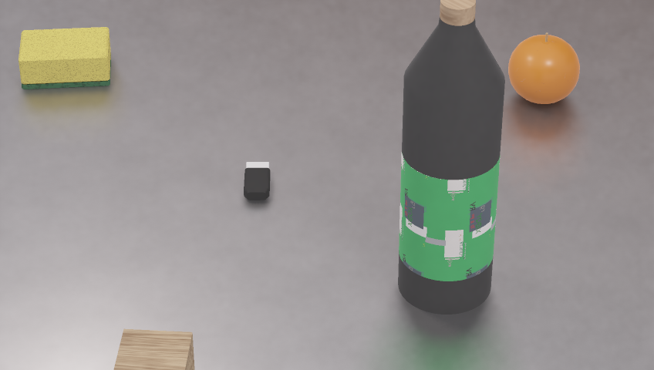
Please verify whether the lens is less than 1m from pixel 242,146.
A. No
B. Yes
A
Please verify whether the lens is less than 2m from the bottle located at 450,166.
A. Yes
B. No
A
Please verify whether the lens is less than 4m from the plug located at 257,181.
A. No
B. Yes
B
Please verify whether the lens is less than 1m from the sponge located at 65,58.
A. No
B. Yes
A
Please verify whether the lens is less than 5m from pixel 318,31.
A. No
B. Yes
B
